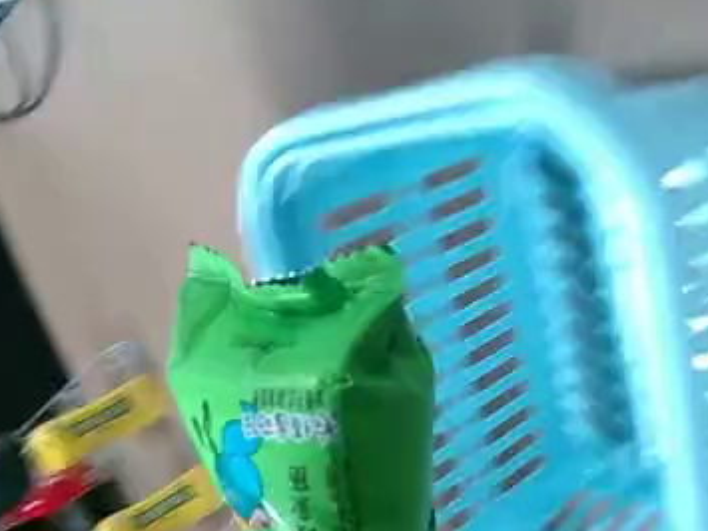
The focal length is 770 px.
> Tell me if the spot at (527, 370) is beyond 21 centimeters from the camera.
[A] No [B] Yes
[B] Yes
> What is the distance between the camera and the spot at (38, 160)?
[A] 59.3 centimeters [B] 110.0 centimeters [C] 204.0 centimeters
[B] 110.0 centimeters
> Measured from the camera, is the spot at (467, 504) farther than the spot at (92, 374)?
[A] Yes [B] No
[B] No
> Compute the depth of the spot at (471, 224) in camera coordinates.
[A] 12.1 centimeters [B] 47.8 centimeters [C] 94.8 centimeters [D] 24.1 centimeters
[B] 47.8 centimeters
> Can you tell how far the spot at (645, 442) is from the camera?
[A] 7.5 centimeters [B] 14.0 centimeters [C] 26.1 centimeters [D] 48.5 centimeters
[D] 48.5 centimeters
> Find the depth of the spot at (4, 82).
[A] 178.6 centimeters [B] 295.1 centimeters [C] 108.2 centimeters [D] 65.5 centimeters
[C] 108.2 centimeters
